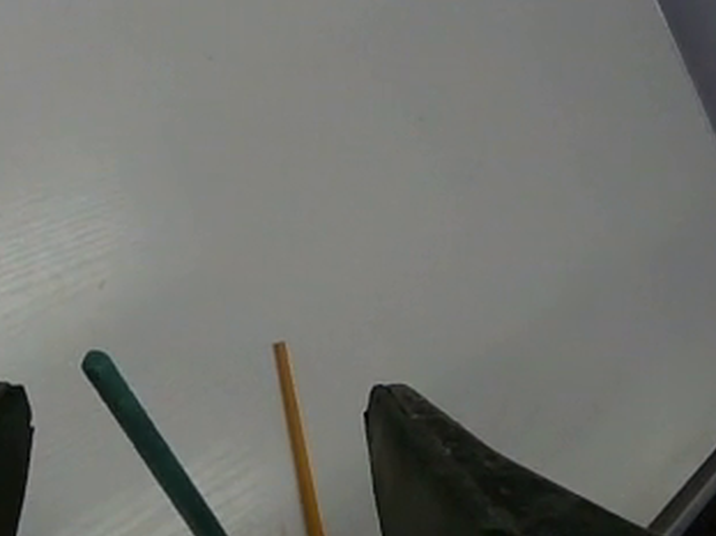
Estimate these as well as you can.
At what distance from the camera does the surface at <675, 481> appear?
Roughly 59.6 cm from the viewpoint.

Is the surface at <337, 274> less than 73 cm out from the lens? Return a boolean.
True

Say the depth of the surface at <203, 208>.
40.6 cm or so.

